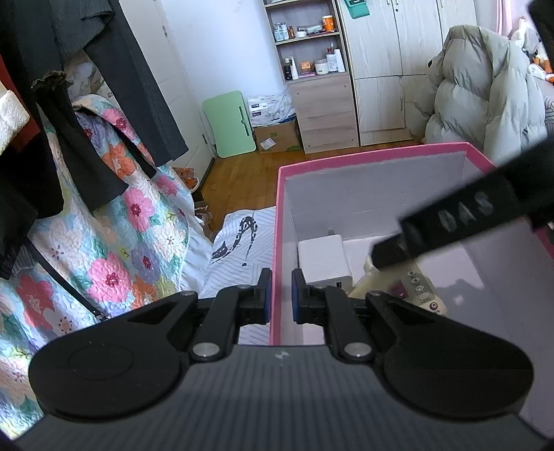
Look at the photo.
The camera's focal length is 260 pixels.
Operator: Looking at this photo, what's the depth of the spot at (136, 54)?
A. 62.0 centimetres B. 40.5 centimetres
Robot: A.
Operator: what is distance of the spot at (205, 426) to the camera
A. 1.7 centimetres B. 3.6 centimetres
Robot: B.
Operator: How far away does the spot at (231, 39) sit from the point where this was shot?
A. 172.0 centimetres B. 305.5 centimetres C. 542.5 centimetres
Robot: A.
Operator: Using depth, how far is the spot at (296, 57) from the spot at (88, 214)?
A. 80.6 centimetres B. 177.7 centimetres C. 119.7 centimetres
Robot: B.
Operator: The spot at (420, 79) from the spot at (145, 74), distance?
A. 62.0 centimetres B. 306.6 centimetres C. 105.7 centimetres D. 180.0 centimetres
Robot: D.
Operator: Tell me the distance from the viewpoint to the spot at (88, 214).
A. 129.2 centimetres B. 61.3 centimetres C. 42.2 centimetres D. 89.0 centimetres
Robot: B.
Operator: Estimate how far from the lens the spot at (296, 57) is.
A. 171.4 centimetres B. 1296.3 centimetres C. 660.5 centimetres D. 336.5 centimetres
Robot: A.
